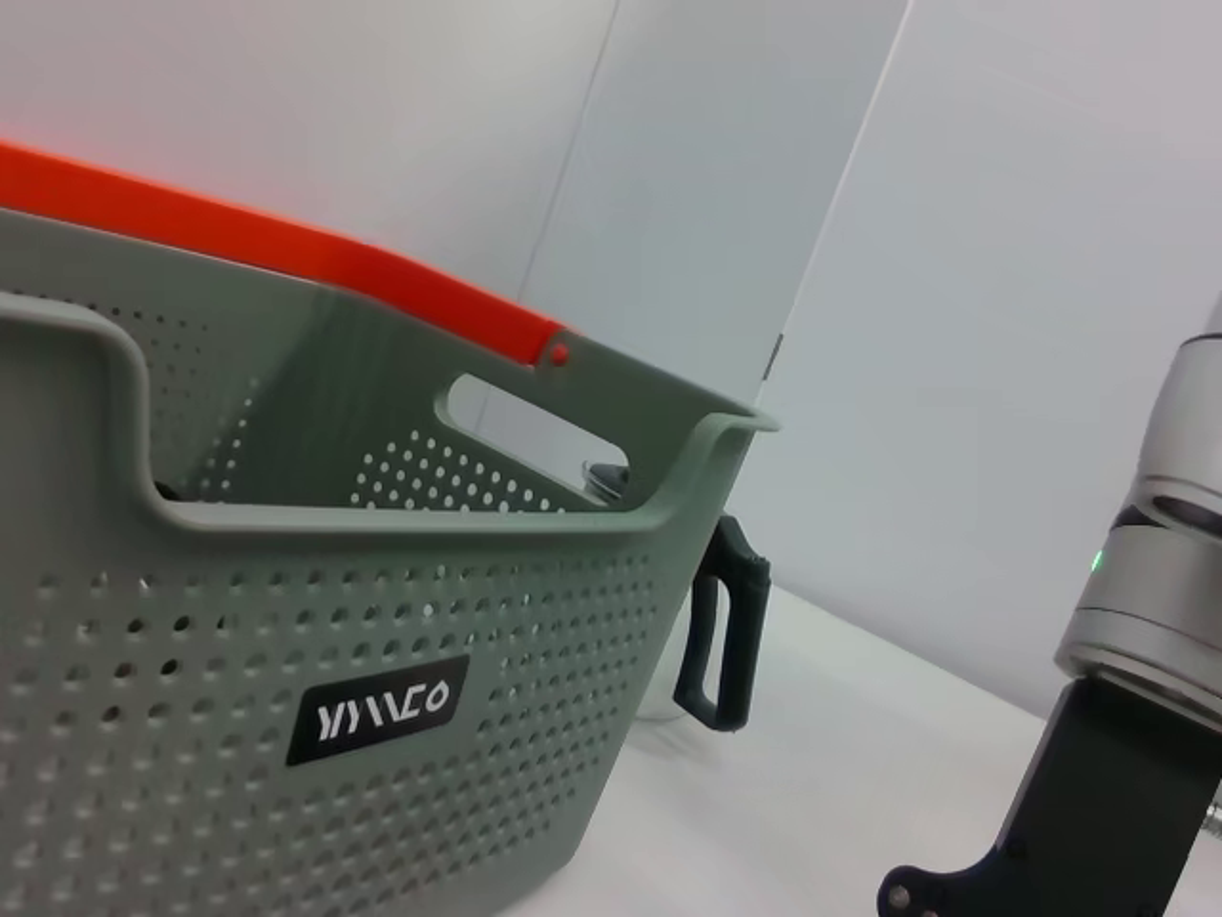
Operator: Please tell me how long the black handle located at <732, 562> is. Answer in centimetres.
Robot: 10 centimeters
Operator: Range to the black handle located at <732, 562> in centimetres?
Robot: 59 centimeters
